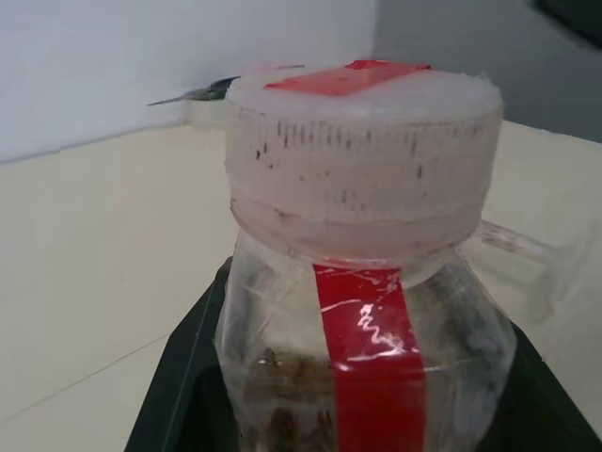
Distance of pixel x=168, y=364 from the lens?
approximately 6.4 cm
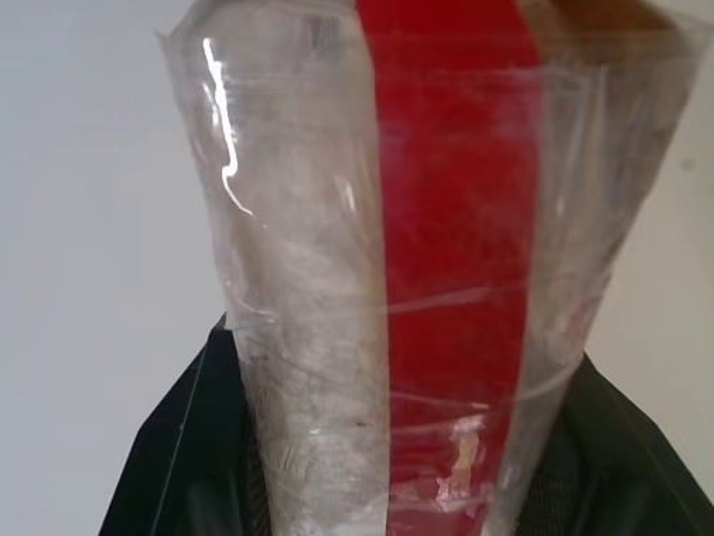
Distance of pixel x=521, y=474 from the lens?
approximately 7.0 cm
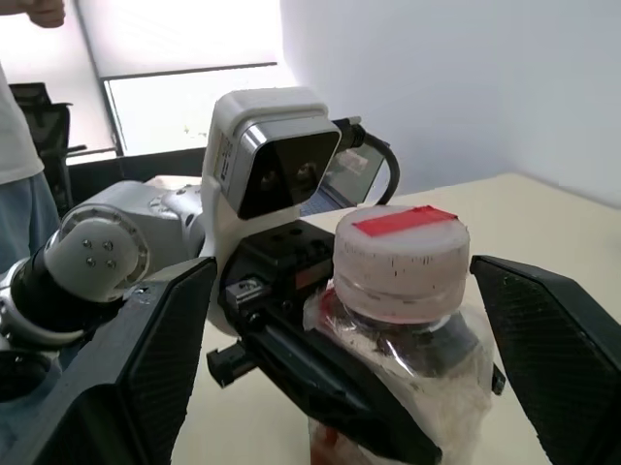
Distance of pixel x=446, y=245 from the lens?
approximately 9.3 cm
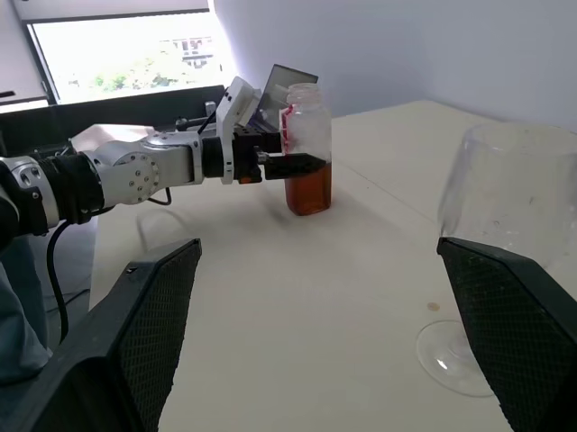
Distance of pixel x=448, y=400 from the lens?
approximately 23.8 cm
